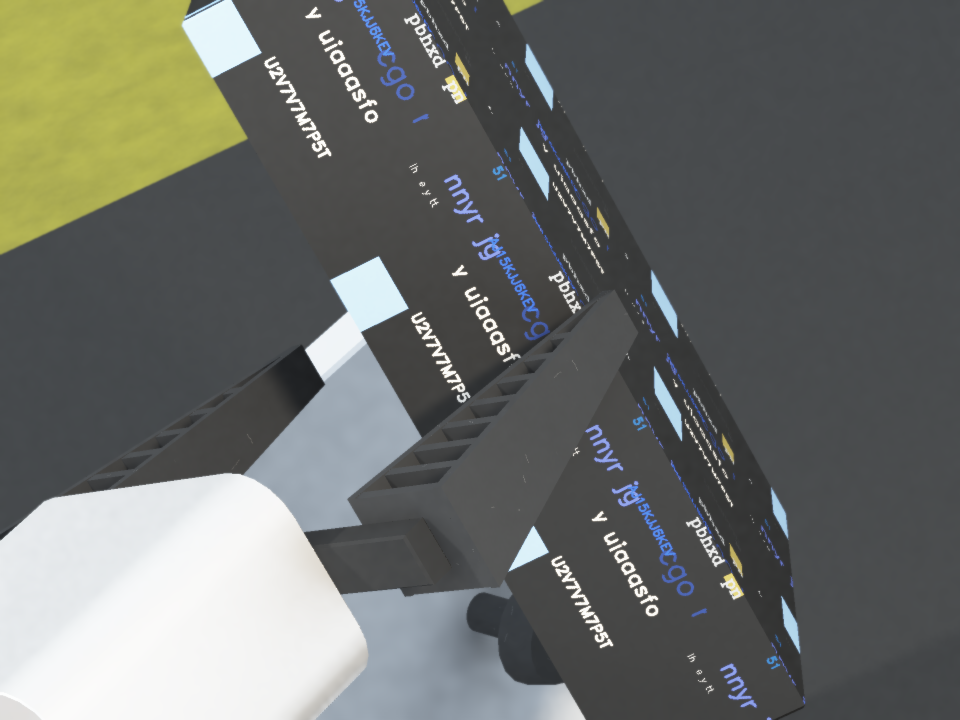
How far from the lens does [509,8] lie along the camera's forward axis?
11.133 feet

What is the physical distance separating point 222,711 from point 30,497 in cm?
59.0

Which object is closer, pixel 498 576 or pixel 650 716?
pixel 498 576

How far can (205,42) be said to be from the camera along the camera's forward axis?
698 millimetres

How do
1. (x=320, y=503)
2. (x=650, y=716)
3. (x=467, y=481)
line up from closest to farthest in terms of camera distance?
(x=467, y=481), (x=650, y=716), (x=320, y=503)

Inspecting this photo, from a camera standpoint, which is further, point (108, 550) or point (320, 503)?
point (320, 503)

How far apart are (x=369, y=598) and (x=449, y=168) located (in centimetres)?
24.3

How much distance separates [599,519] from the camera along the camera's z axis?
2.395 feet

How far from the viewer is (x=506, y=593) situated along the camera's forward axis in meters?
0.966

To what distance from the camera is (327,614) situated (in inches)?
26.59

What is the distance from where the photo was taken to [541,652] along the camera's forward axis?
3.072 ft

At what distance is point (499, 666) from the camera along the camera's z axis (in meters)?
0.969

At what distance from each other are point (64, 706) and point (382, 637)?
30.3cm

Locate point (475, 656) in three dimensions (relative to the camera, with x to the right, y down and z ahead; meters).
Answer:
(-0.001, 0.073, 0.962)

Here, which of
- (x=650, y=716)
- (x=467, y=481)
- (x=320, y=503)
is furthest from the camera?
(x=320, y=503)

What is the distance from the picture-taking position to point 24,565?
2.259 feet

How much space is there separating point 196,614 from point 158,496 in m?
0.035

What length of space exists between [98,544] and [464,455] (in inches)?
2.64

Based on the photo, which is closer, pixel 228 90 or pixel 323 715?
pixel 228 90

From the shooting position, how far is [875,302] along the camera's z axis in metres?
1.183

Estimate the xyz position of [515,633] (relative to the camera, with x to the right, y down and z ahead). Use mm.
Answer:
(9, 66, 935)

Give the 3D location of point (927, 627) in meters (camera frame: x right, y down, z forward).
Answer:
(0.120, 0.072, 1.045)

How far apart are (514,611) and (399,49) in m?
0.266
